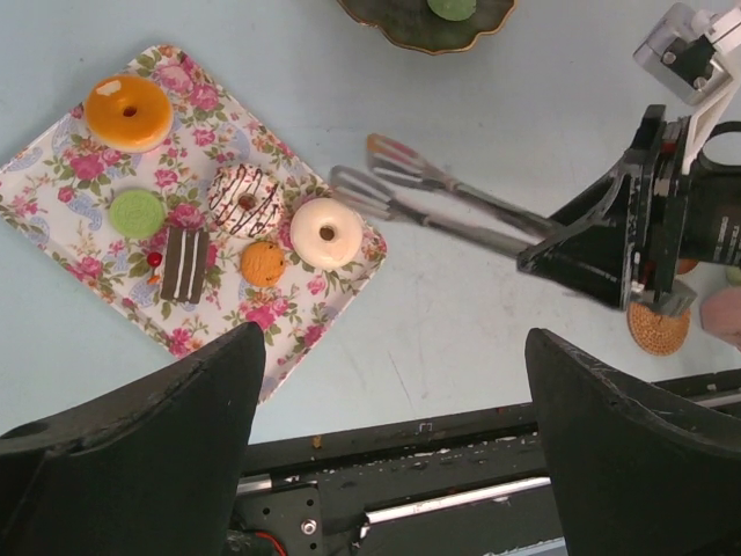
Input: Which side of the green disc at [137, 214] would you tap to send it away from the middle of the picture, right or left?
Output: Right
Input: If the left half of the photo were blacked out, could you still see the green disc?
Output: No
